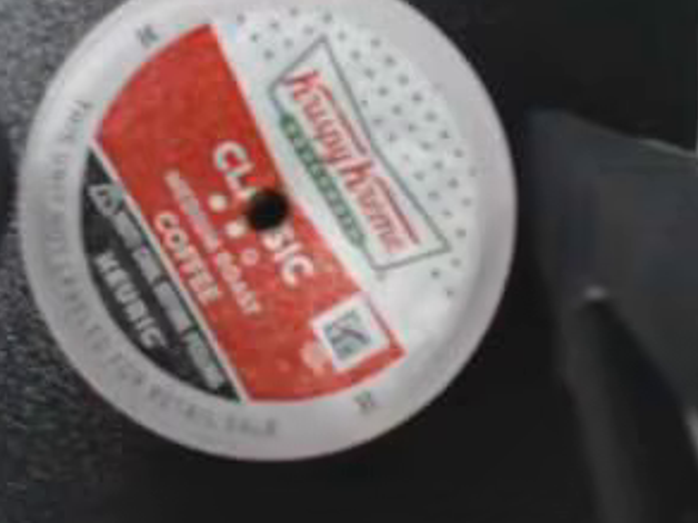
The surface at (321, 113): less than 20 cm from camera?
Yes.
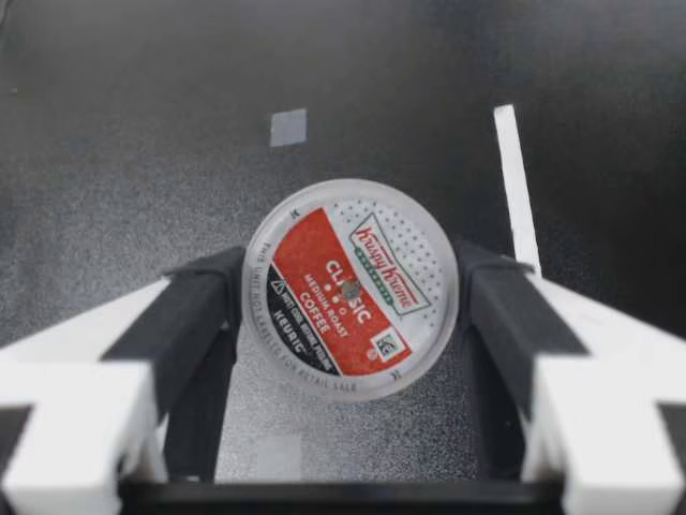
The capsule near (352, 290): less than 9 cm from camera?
No.
